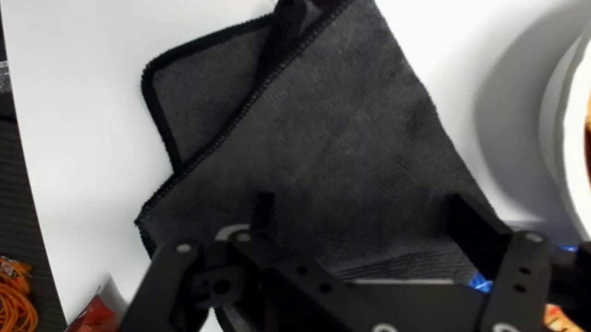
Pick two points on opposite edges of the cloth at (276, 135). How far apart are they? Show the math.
Actual span ≈ 14.8 cm
Edges: (159, 130), (452, 143)
Apparent span = √((452 - 159)² + (143 - 130)²) = 293 px
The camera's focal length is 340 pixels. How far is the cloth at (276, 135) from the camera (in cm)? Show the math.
Depth = focal length × actual span / apparent span = 340 × 14.8 / 293 = 17.2 cm
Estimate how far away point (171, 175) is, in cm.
17.2
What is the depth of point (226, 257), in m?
0.11
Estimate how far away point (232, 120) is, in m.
0.16
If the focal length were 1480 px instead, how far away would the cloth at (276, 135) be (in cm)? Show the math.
Depth = focal length × actual span / apparent span = 1480 × 14.8 / 293 = 74.8 cm
